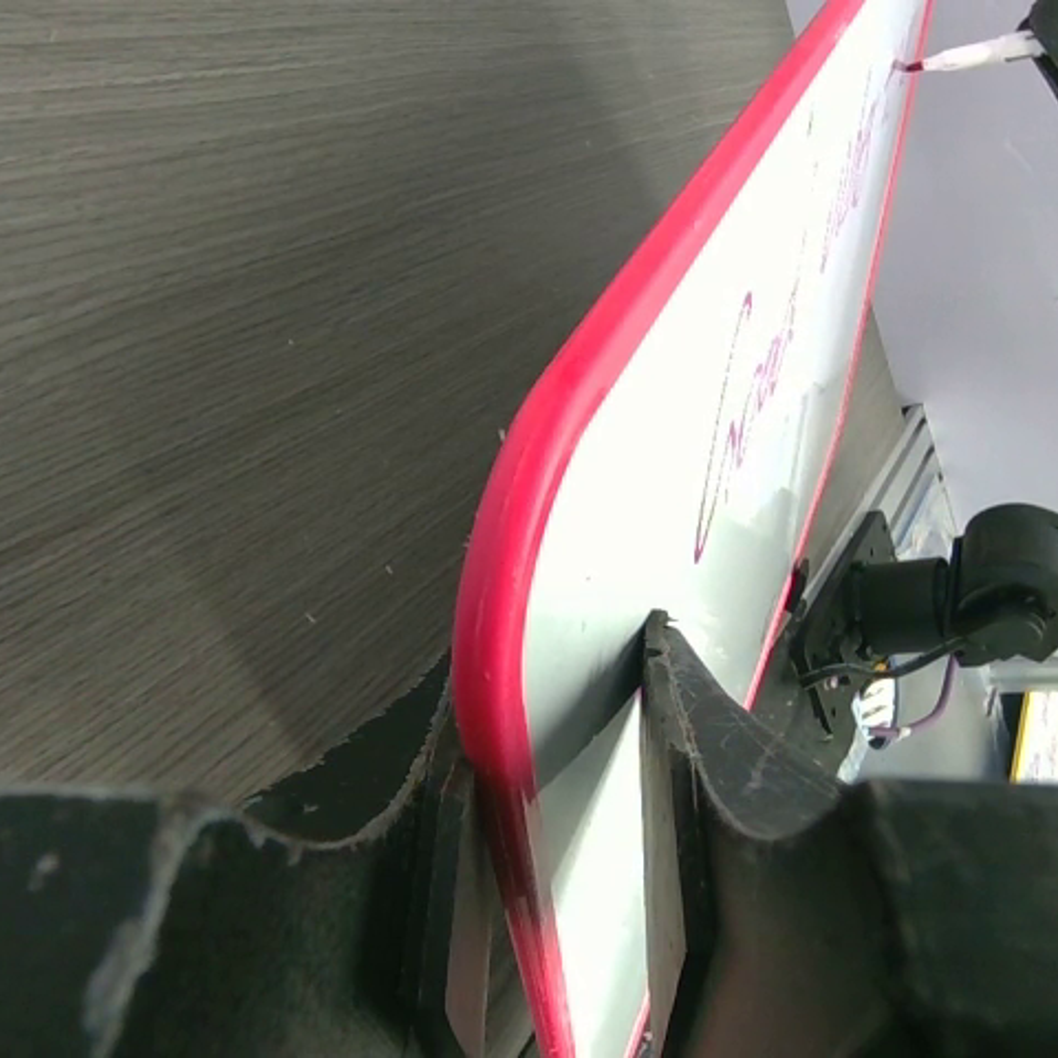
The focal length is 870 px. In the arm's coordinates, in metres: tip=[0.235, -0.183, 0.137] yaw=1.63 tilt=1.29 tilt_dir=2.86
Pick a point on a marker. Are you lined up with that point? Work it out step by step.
Marker: at (1017, 45)
Where the gripper would land if it went straight down: (195, 682)
Error right in the image ≈ 0.207 m
Error up in the image ≈ 0.249 m
Image right, in the arm's axes = (cos(yaw), sin(yaw)) = (cos(1.63), sin(1.63)) = (-0.059, 0.998)
Image up, in the arm's axes = (-sin(yaw), cos(yaw)) = (-0.998, -0.059)
Move = error right · image right + error up · image up = 0.207 · (-0.059, 0.998) + 0.249 · (-0.998, -0.059) = (-0.261, 0.192) m
New position = tip + move = (0.235, -0.183) + (-0.261, 0.192) = (-0.026, 0.009) m
Distance to move = √((-0.261)² + 0.192²) = 0.324 m
Lined up (within 0.02 m)? 0.324 ≥ 0.02, so no
